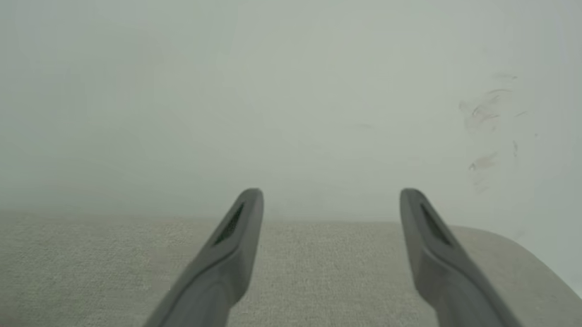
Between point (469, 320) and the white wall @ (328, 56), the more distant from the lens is the white wall @ (328, 56).
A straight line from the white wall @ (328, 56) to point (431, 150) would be 230 millimetres long.
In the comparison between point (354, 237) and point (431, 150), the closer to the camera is point (354, 237).
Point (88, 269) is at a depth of 308 millimetres.
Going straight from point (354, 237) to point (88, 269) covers 260 millimetres.
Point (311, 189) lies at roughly 594 millimetres from the camera.
